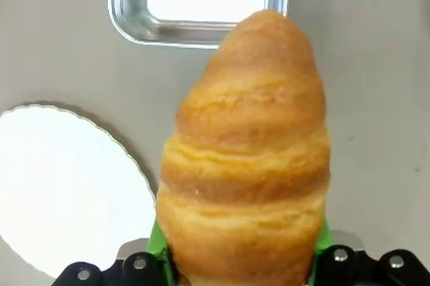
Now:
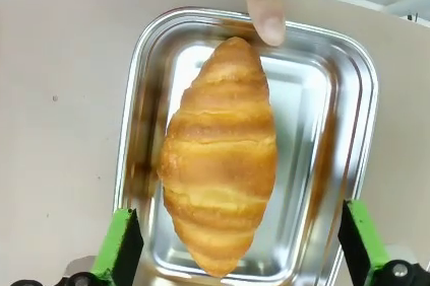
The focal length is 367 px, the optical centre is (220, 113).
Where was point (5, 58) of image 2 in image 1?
out of view
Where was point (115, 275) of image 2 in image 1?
on the gripper
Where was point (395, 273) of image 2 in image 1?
on the gripper
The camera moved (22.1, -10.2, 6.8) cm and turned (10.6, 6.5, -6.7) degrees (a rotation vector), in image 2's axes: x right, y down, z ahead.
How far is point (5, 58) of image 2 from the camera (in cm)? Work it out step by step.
In image 1: out of view, so can't triangulate
Depth by eye ≈ 22.8 cm
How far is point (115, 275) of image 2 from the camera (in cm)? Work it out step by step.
In image 1: it moves with the camera, so can't triangulate
Depth by eye ≈ 10.6 cm
